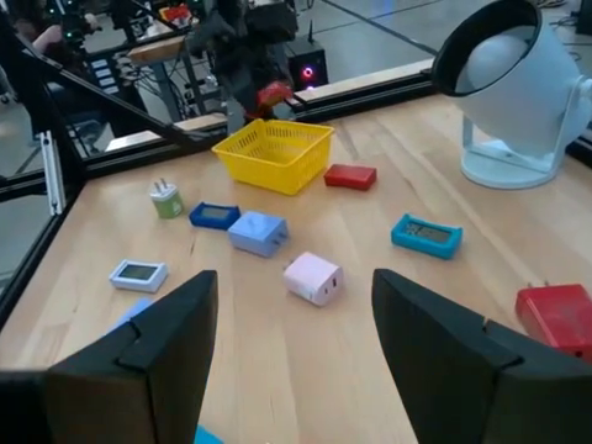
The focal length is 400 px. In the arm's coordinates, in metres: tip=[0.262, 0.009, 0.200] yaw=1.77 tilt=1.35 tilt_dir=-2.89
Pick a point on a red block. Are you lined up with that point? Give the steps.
Red block: pixel (561, 316)
Where the gripper would land if lowered straight down: below the image
Error right in the image ≈ 0.172 m
Error up in the image ≈ 0.124 m
Image right, in the arm's axes = (cos(yaw), sin(yaw)) = (cos(1.77), sin(1.77)) = (-0.198, 0.980)
Image up, in the arm's axes = (-sin(yaw), cos(yaw)) = (-0.980, -0.198)
Move = error right × image right + error up × image up = 0.172 × (-0.198, 0.980) + 0.124 × (-0.980, -0.198) = (-0.156, 0.144) m
New position = tip + move = (0.262, 0.009) + (-0.156, 0.144) = (0.106, 0.153) m
Length of the move = √((-0.156)² + 0.144²) = 0.212 m
Lined up (within 0.02 m)? 0.212 ≥ 0.02, so no
